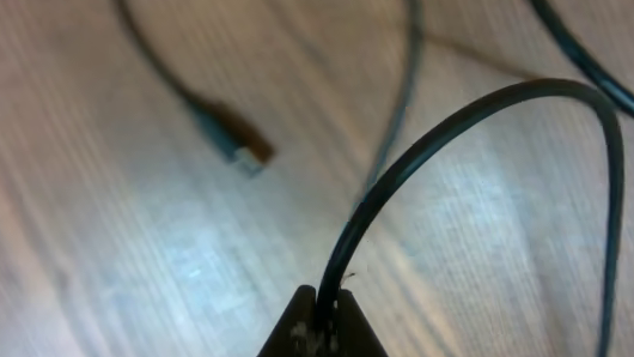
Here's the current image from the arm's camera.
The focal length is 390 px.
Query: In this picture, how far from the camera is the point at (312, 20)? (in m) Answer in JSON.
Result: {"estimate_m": 0.179}
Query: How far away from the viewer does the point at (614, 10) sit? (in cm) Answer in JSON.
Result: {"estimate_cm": 16.3}
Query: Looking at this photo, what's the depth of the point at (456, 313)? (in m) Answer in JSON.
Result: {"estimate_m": 0.197}
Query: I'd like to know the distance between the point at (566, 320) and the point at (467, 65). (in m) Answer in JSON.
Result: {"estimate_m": 0.136}
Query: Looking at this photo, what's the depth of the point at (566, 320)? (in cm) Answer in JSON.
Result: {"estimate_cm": 19.1}
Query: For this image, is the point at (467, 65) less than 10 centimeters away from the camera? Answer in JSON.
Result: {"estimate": false}
